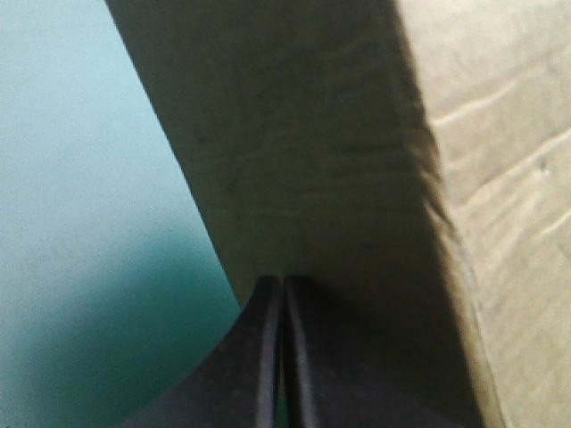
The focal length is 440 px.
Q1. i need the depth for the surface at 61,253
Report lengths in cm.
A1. 35.3cm

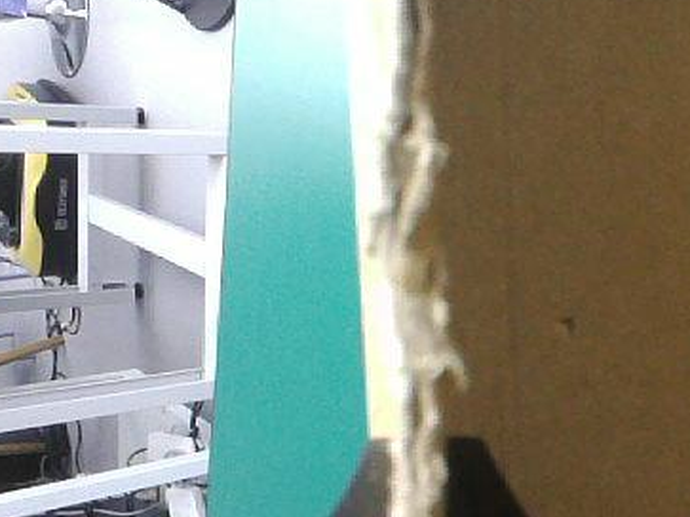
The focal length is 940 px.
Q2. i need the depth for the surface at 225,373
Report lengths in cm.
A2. 64.9cm

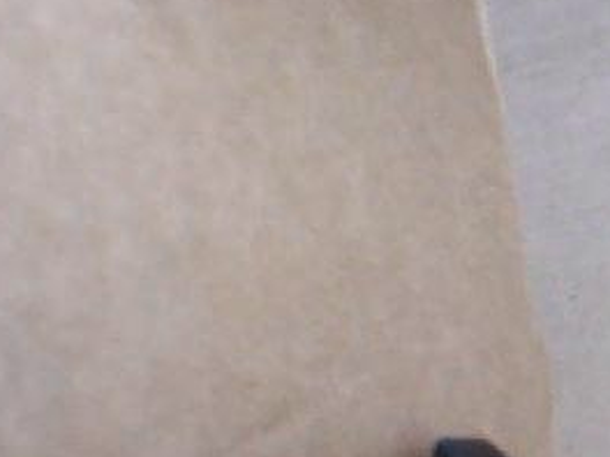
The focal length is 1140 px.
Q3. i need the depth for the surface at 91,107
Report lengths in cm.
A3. 8.7cm

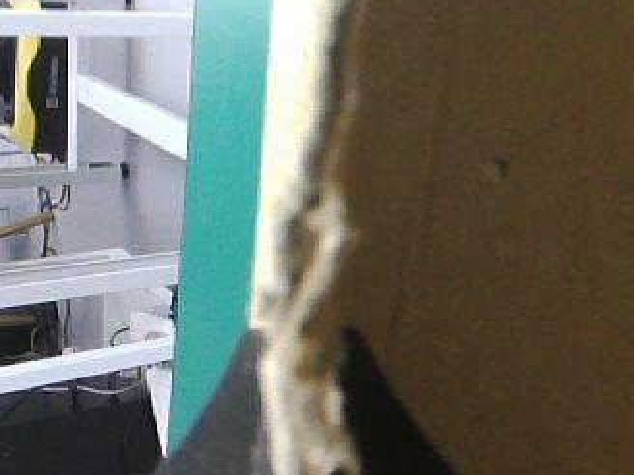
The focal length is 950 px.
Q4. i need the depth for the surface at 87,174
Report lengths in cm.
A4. 324.9cm

